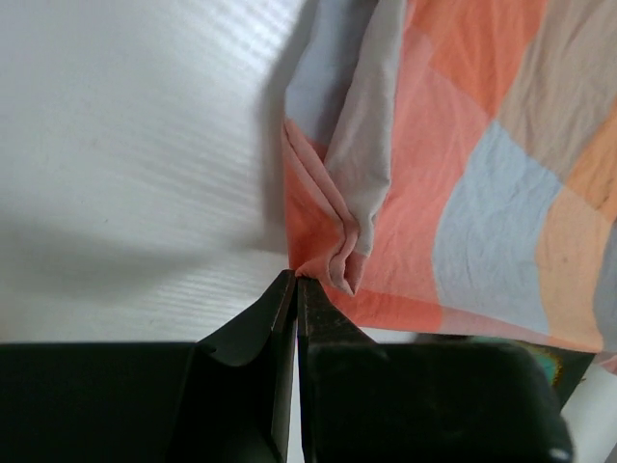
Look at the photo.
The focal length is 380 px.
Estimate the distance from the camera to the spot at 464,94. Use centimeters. About 16.4 cm
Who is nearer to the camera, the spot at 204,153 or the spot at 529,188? The spot at 204,153
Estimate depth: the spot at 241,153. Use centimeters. About 13.8 cm
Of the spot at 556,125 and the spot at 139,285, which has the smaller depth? The spot at 139,285
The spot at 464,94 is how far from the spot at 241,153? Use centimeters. About 10.1 cm
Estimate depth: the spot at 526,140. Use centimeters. About 19.9 cm
